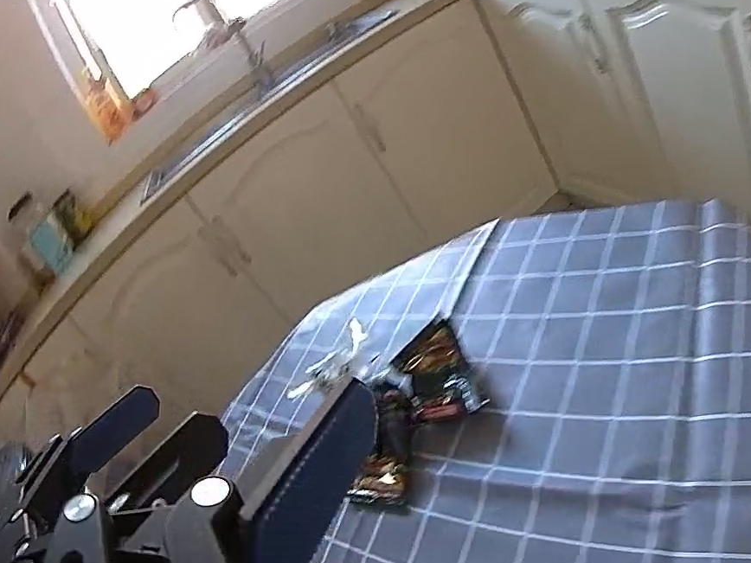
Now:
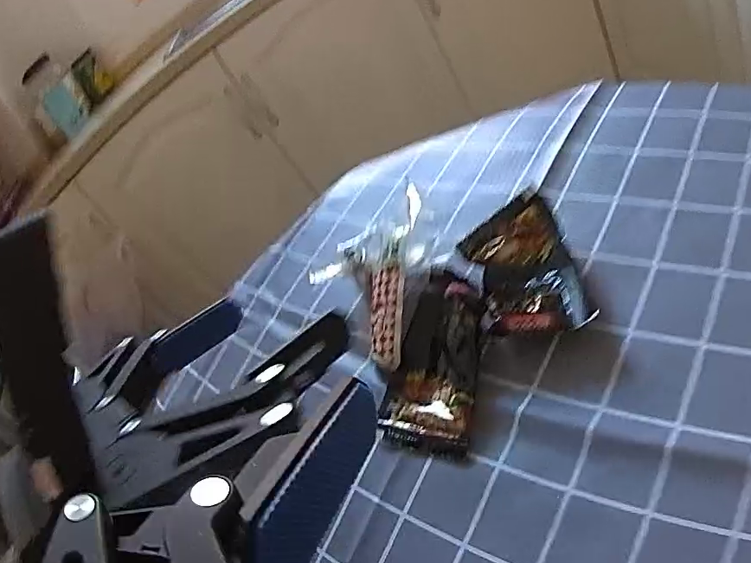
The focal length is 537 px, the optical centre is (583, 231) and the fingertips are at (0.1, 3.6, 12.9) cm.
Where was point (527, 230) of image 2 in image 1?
[439, 346]
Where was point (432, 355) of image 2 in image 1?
[380, 442]
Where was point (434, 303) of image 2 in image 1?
[378, 405]
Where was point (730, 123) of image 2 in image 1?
[591, 243]
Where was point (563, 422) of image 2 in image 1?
[469, 478]
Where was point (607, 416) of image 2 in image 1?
[497, 471]
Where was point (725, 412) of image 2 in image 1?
[577, 462]
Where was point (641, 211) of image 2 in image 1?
[521, 323]
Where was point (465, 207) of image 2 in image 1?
[399, 333]
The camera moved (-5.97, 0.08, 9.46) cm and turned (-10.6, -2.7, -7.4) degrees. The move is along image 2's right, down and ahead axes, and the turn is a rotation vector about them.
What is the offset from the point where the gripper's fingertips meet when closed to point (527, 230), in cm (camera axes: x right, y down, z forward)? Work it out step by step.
In image 1: (439, 346)
Lens distortion: too large to triangulate
Estimated depth ≈ 27.5 cm
Right of the camera = (x - centre x) * depth / focal length = (527 - 583) * 27.5 / 537 = -2.9 cm
Down from the camera = (y - centre y) * depth / focal length = (230 - 231) * 27.5 / 537 = -0.1 cm
Offset = (right, down, depth) - fingertips = (-2.9, -0.1, 27.5) - (0.1, 3.6, 12.9) = (-3.0, -3.7, 14.6) cm
Between the fingers? no
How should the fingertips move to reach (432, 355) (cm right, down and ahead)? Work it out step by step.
In image 1: (380, 442)
Lens distortion: too large to triangulate
Estimated depth ≈ 25.1 cm
Right of the camera ≈ -7.4 cm
Down from the camera ≈ 6.1 cm
Offset = (right, down, depth) - fingertips = (-7.4, 6.1, 25.1) - (0.1, 3.6, 12.9) = (-7.5, 2.5, 12.2) cm
Between the fingers? no
